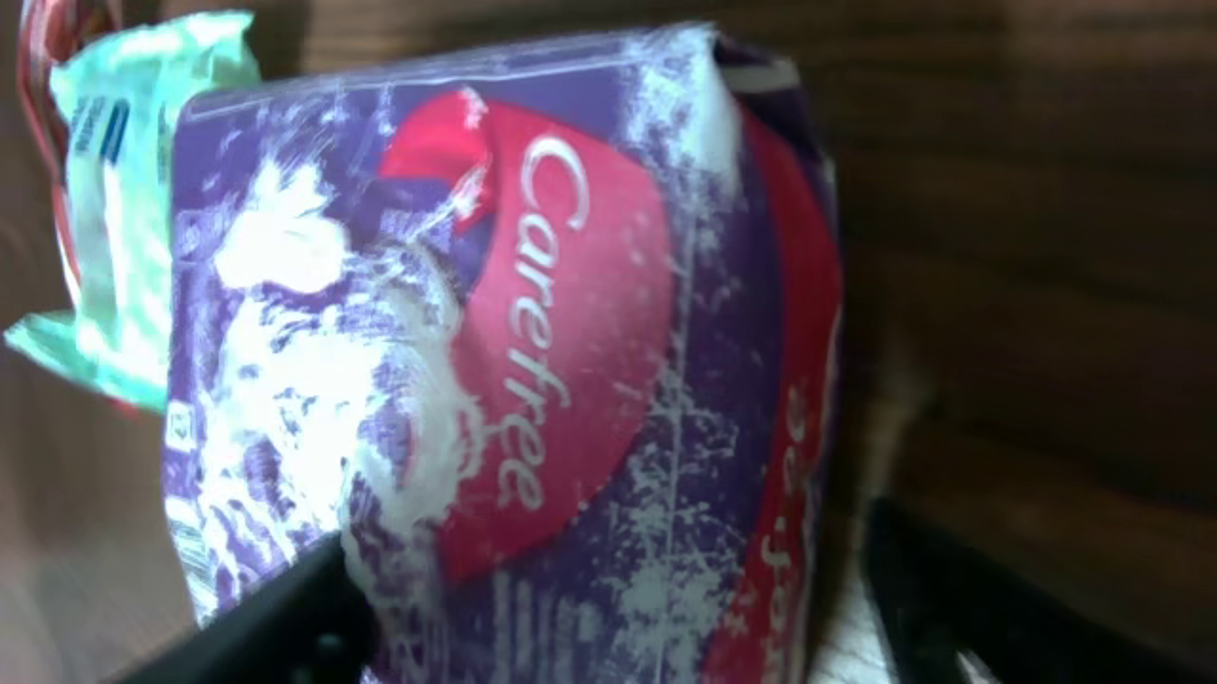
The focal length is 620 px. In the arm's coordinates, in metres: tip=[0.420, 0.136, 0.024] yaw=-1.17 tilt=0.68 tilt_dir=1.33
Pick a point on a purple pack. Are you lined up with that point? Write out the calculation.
Purple pack: at (508, 266)
Where the gripper would land if lowered vertically: (601, 565)
Offset right in the picture ≈ 0.006 m, after correcting for the viewing angle (in raw pixels, the point is left of the landing spot)
Offset up in the picture ≈ 0.044 m
Picture right, in the arm's axes = (cos(yaw), sin(yaw)) = (cos(-1.17), sin(-1.17)) = (0.390, -0.921)
Picture up, in the arm's axes = (-sin(yaw), cos(yaw)) = (0.921, 0.390)
Move = offset right * picture right + offset up * picture up = 0.006 * (0.390, -0.921) + 0.044 * (0.921, 0.390) = (0.043, 0.012) m
Goal = tip + move = (0.420, 0.136) + (0.043, 0.012) = (0.463, 0.148) m
Length of the move = sqrt(0.043^2 + 0.012^2) = 0.045 m
Lined up (within 0.02 m)? 0.045 >= 0.02, so no
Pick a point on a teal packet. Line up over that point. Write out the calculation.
Teal packet: at (124, 86)
Where the gripper would land if lowered vertically: (601, 565)
Offset right in the picture ≈ -0.158 m
Offset up in the picture ≈ 0.103 m
Picture right, in the arm's axes = (cos(yaw), sin(yaw)) = (cos(-1.17), sin(-1.17)) = (0.390, -0.921)
Picture up, in the arm's axes = (-sin(yaw), cos(yaw)) = (0.921, 0.390)
Move = offset right * picture right + offset up * picture up = -0.158 * (0.390, -0.921) + 0.103 * (0.921, 0.390) = (0.033, 0.186) m
Goal = tip + move = (0.420, 0.136) + (0.033, 0.186) = (0.453, 0.322) m
Length of the move = sqrt(0.033^2 + 0.186^2) = 0.189 m
Lined up before moving (within 0.02 m)? 0.189 >= 0.02, so no
